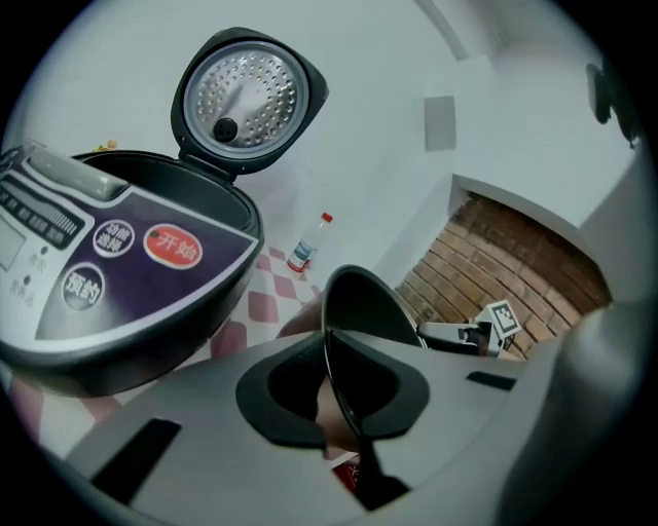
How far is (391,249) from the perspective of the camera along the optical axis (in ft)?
1.81

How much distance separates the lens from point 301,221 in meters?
0.54

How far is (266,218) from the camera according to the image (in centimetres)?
49.5

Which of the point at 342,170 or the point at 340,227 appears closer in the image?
the point at 342,170

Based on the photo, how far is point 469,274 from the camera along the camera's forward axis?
453 mm

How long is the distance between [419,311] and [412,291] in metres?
0.09

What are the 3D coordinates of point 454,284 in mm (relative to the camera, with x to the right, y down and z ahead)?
(491, 97, 486)

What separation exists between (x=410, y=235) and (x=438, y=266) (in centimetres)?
18.5

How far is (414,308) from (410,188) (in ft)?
1.63

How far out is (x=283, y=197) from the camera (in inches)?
18.80

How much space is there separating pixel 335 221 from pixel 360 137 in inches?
12.49

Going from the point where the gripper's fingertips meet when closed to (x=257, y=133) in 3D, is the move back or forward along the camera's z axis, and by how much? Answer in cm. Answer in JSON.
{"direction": "forward", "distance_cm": 12.2}

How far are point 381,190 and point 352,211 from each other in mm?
154

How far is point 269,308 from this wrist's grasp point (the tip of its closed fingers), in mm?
261

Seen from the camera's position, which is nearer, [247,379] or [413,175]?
[247,379]

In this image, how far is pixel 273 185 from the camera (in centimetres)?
44.6

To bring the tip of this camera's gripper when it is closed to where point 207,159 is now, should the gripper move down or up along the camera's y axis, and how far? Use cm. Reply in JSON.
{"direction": "up", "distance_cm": 24.0}

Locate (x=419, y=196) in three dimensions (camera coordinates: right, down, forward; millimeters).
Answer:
(355, -234, 508)

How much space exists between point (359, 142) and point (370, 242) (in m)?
0.38

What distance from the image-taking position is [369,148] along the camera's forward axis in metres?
0.47

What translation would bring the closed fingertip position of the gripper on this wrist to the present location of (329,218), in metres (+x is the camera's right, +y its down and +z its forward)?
(0.002, -0.167, 0.313)

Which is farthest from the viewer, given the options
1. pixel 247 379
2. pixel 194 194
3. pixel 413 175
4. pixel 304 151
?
pixel 413 175

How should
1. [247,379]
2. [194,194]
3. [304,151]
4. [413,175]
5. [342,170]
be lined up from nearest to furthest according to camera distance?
[247,379]
[194,194]
[304,151]
[342,170]
[413,175]

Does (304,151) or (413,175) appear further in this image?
(413,175)

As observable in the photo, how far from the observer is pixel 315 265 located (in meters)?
0.67

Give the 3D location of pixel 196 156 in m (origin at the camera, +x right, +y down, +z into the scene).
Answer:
(-0.240, -0.191, 0.207)

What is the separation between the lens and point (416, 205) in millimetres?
508
